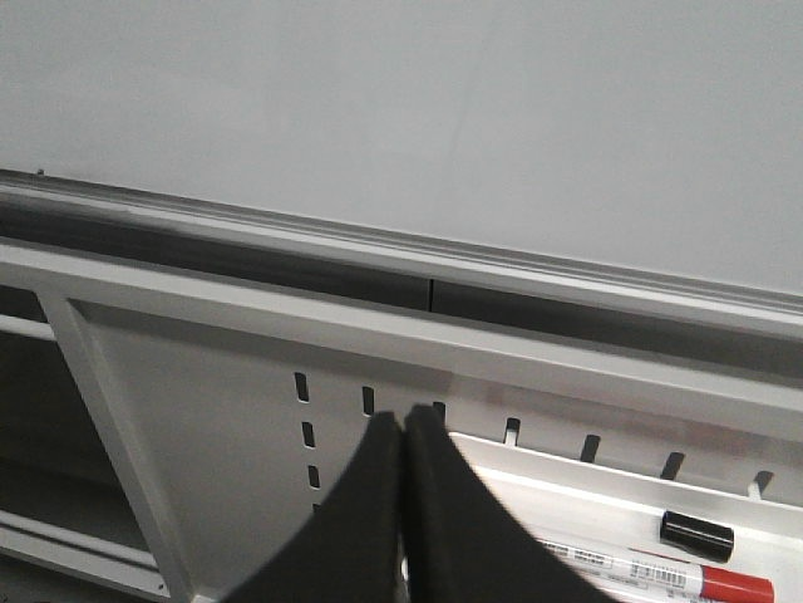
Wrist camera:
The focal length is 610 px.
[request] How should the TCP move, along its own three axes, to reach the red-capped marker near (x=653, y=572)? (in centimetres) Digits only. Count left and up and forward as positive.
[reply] [-12.0, -16.2, 13.2]
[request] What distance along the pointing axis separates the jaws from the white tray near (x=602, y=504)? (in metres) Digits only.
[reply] 0.170
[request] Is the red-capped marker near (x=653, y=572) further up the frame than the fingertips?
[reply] no
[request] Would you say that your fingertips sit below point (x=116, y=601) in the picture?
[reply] no
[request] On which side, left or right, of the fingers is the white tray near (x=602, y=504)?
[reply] right
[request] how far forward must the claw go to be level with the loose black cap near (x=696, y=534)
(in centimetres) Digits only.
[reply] 14.8
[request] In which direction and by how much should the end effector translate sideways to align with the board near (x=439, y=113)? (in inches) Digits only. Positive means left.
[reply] -0.5
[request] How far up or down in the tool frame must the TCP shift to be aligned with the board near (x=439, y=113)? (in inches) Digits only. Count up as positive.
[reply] 2.0
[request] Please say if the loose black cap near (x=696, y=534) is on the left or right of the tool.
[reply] right
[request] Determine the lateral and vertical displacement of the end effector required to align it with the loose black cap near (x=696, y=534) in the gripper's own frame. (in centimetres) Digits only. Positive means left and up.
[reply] [-14.8, -15.5]
